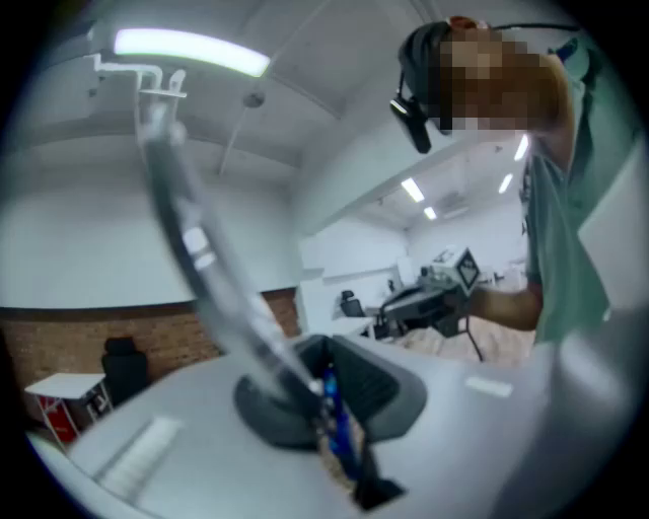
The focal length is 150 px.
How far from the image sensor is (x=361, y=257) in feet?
10.576

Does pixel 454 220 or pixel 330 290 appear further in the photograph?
pixel 454 220

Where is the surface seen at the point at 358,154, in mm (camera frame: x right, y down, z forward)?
(341, -1070, 1357)

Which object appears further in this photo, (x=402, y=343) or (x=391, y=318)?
(x=402, y=343)

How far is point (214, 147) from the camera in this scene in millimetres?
1307

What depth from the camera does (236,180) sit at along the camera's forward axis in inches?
71.32

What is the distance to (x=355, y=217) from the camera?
11.490 ft

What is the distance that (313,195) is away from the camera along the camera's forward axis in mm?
1873

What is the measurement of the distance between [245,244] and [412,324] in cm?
186.8

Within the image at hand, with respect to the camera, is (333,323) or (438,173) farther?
(438,173)

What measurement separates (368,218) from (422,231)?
106.15 inches

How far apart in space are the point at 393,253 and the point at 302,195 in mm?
3456

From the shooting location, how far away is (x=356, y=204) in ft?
5.055

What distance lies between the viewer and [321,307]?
2135 mm

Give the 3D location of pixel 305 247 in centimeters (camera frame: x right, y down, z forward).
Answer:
(-26.1, -15.8, 205.7)

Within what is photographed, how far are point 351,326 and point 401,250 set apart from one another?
3983mm

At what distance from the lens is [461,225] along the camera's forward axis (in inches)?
159.56

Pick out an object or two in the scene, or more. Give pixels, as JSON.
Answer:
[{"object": "blue handle", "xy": [342, 434]}, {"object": "blurred blade", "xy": [194, 244]}]
